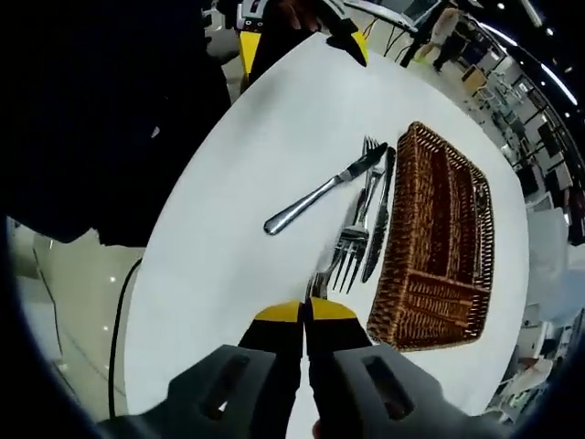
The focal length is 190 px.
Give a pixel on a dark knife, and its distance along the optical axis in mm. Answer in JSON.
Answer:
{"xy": [379, 215], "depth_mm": 261}

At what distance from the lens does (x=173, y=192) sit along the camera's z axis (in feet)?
0.724

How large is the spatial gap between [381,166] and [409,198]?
7.9 cm

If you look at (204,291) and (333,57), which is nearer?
(204,291)

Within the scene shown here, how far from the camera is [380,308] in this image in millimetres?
204

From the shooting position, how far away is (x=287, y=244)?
9.03 inches

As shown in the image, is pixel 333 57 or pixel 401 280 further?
pixel 333 57

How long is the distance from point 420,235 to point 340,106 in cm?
26.4

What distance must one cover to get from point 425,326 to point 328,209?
0.242m

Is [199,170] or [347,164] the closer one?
[199,170]

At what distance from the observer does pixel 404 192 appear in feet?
0.814

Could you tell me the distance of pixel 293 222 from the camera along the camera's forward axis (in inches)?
9.38

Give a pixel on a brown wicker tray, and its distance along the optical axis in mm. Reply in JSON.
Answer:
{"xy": [439, 302], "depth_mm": 231}

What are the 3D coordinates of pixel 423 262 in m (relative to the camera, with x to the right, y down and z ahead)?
(0.182, 0.074, 0.244)

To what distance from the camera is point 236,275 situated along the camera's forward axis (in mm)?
208

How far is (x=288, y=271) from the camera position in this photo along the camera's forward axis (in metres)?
0.220

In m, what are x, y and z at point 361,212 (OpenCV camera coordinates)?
(0.081, -0.001, 0.258)

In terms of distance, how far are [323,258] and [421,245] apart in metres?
0.159

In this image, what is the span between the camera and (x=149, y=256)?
19.0 centimetres

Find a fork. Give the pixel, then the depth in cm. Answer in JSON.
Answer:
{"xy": [353, 236], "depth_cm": 24.0}
